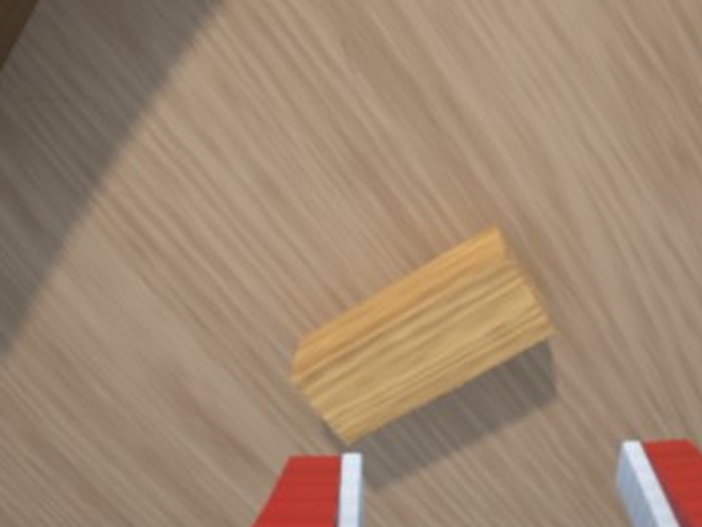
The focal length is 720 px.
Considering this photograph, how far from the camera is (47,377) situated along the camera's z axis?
24.7 centimetres

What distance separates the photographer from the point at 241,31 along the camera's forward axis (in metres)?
0.195

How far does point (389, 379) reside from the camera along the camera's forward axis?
20.4 centimetres

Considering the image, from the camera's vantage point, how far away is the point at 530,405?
234 mm

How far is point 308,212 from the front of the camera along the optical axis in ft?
0.703

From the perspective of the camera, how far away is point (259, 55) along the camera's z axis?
19.7cm

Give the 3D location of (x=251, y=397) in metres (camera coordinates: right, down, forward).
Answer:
(-0.034, 0.046, 0.242)

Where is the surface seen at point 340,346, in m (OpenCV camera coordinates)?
(-0.003, 0.024, 0.204)

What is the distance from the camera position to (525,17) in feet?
0.611

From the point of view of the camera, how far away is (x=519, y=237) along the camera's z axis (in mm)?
211

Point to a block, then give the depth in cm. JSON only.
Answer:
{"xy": [422, 336], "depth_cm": 19.8}
